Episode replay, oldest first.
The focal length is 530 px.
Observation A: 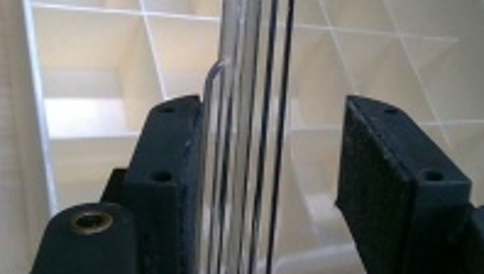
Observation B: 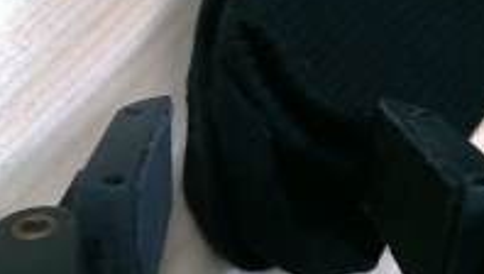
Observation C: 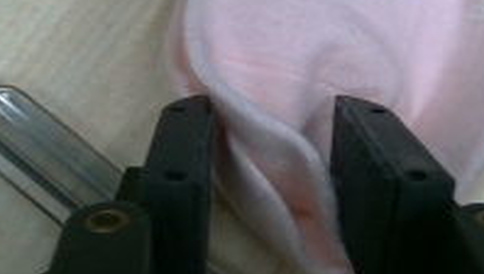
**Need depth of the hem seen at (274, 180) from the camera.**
10.0 cm.

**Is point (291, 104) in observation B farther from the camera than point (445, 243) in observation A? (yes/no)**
Yes.

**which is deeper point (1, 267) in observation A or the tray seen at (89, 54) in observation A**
The tray seen at (89, 54) in observation A.

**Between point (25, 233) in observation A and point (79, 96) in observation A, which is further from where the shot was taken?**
Point (79, 96) in observation A.

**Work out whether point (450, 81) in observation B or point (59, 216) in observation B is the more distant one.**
Point (450, 81) in observation B.

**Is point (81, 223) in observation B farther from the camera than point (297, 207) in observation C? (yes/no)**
No.

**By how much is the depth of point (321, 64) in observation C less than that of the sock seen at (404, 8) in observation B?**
2.5 cm.

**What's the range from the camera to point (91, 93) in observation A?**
27.3 cm.

